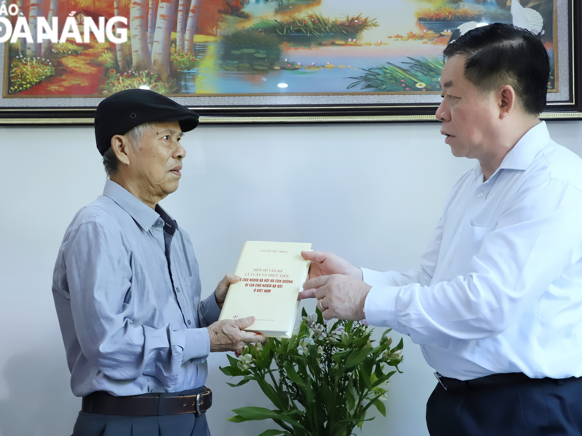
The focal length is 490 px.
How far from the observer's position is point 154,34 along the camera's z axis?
84.0 inches

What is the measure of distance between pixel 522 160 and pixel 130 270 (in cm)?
102

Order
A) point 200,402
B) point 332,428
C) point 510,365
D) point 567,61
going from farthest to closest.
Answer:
point 567,61, point 332,428, point 200,402, point 510,365

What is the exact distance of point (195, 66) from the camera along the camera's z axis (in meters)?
2.11

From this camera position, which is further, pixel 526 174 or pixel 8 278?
pixel 8 278

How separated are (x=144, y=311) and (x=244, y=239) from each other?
86cm

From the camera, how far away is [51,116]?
2147 mm

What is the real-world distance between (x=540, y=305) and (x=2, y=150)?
220cm

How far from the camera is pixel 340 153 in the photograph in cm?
207

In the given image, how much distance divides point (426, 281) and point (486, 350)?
0.43 metres

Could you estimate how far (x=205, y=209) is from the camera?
2.11 meters

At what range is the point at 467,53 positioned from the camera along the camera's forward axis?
1258 mm

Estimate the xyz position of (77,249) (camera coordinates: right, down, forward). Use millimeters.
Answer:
(-523, 77, 1218)

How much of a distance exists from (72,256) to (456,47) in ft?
3.69

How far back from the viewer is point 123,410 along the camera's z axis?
1.23 m

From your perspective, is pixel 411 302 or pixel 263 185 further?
pixel 263 185

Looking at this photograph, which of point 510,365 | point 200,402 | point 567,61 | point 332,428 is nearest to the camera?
point 510,365

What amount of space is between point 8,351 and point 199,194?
107cm

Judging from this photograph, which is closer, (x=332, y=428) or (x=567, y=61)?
(x=332, y=428)

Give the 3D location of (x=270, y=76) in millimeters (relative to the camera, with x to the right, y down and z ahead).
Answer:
(-88, -602, 2085)

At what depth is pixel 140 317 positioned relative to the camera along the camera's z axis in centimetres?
125

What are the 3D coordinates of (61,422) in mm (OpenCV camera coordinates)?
(-976, 869, 2110)

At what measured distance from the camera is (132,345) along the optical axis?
1.18 metres
